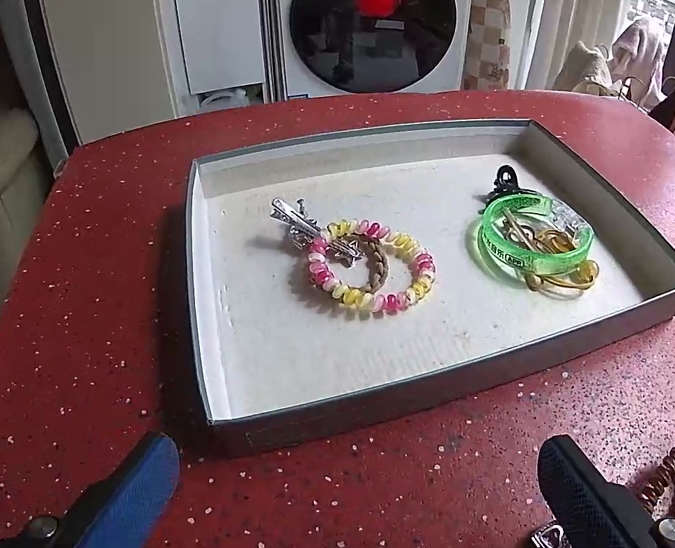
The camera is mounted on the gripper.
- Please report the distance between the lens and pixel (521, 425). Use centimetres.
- 18.4 centimetres
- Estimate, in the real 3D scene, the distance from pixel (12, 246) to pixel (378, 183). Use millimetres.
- 796 millimetres
